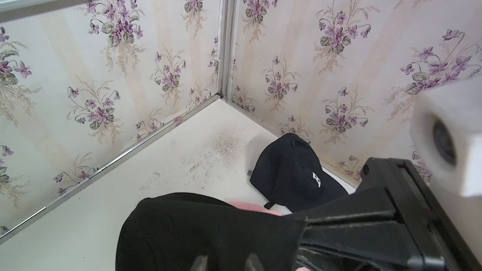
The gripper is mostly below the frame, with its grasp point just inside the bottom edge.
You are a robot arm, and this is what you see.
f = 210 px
<question>Tell me the sideways distance I'd have to cover to line up with the black cap at (291, 179). Roughly is fine. Tell me briefly.</question>
<answer>Close to 15 cm right.</answer>
<question>If we only count the gripper's forward direction, how far is the black cap at (291, 179) from the fingertips? Roughly is fine. Tell me briefly.</question>
<answer>Estimated 35 cm.</answer>
